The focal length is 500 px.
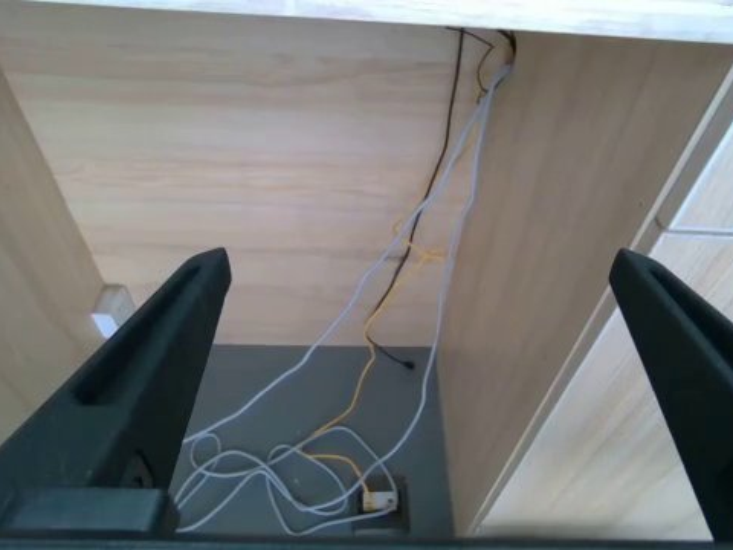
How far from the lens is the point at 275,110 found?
0.820 m

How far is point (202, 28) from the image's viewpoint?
0.742m

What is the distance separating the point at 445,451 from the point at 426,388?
5.64 inches

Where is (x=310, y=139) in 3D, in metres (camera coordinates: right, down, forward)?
(-0.088, -0.217, 0.853)

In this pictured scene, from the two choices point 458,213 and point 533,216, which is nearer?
point 533,216

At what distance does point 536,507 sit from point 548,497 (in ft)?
0.134

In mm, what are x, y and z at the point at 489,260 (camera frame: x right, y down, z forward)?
(190, -21, 795)

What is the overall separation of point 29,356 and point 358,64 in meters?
0.679

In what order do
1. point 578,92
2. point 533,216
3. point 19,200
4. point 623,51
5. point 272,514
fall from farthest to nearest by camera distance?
point 272,514, point 19,200, point 533,216, point 578,92, point 623,51

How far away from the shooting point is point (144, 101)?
816mm

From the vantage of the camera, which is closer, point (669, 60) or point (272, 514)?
point (669, 60)

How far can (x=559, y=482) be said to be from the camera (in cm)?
67.5

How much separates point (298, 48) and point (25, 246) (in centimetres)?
52.0

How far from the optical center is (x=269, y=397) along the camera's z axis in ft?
3.725

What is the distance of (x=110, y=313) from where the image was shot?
102.6 centimetres

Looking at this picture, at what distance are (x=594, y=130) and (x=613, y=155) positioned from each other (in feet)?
0.157

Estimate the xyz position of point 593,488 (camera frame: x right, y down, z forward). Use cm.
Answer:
(30.6, 28.7, 68.6)

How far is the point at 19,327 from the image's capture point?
0.820m

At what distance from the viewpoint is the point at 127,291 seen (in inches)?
43.43

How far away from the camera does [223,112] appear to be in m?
0.825

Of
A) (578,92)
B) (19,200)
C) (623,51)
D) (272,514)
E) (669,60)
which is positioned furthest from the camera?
(272,514)

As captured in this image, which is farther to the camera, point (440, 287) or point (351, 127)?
point (440, 287)

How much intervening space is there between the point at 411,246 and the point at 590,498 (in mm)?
521
